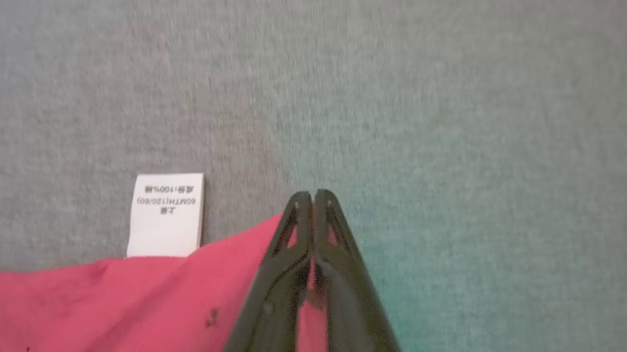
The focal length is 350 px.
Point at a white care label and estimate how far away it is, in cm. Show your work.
Position in the image: (165, 215)
Edge pixels: (163, 256), (167, 174)
Size in pixels = √((167 - 163)² + (256 - 174)²) = 82 px
Actual size ≈ 3.2 cm
Distance = focal length · actual size / size in pixels = 350 · 3.2 / 82 = 13.7 cm
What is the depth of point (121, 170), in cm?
14.1
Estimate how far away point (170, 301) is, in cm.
12.3
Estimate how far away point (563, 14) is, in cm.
16.1
